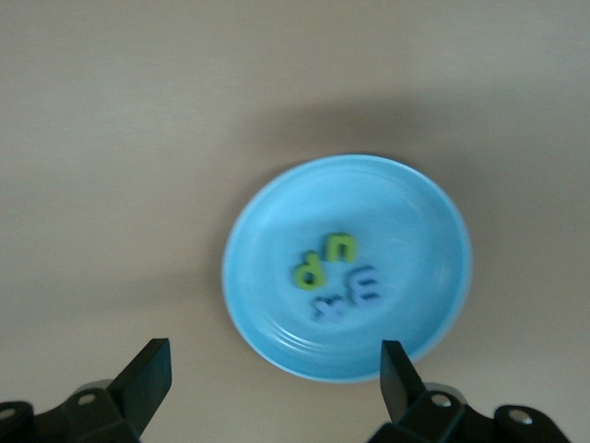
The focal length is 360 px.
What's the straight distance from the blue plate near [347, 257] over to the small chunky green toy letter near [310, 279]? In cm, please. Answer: Approx. 3.7 centimetres
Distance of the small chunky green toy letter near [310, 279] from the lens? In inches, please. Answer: Approx. 12.2 inches
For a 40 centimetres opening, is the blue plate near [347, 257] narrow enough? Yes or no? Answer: Yes
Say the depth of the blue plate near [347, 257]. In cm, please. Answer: Approx. 30.1 centimetres
